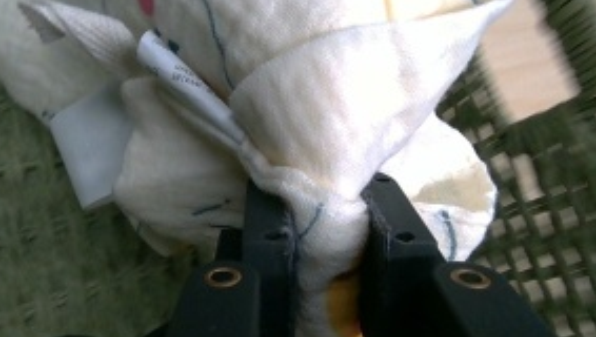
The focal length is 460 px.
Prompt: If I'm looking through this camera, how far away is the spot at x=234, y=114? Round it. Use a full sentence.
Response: The camera is separated from the spot at x=234, y=114 by 0.09 metres.

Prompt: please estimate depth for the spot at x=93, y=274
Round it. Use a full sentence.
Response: The image puts the spot at x=93, y=274 at a depth of 0.17 metres.

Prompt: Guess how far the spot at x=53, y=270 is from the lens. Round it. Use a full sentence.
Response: In this image, the depth of the spot at x=53, y=270 is roughly 0.16 metres.

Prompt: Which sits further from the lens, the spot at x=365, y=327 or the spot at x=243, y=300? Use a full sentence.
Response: Of the spot at x=243, y=300 and the spot at x=365, y=327, the one with the larger depth is the spot at x=365, y=327.

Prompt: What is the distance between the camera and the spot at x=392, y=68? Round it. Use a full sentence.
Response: The spot at x=392, y=68 lies at roughly 0.08 metres from the camera.

